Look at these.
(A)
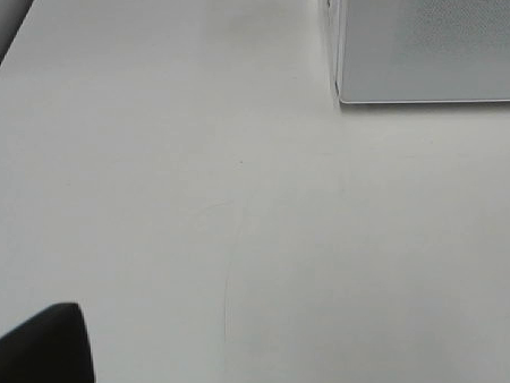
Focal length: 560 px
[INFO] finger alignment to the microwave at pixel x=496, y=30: right by 16.4 centimetres, up by 4.4 centimetres
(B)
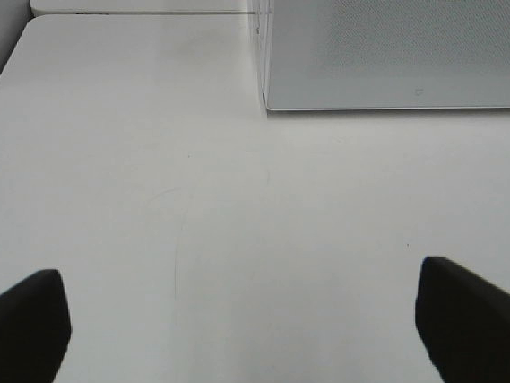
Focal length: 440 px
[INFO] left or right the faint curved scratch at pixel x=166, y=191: left
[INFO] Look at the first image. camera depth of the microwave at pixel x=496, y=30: 48.6 centimetres
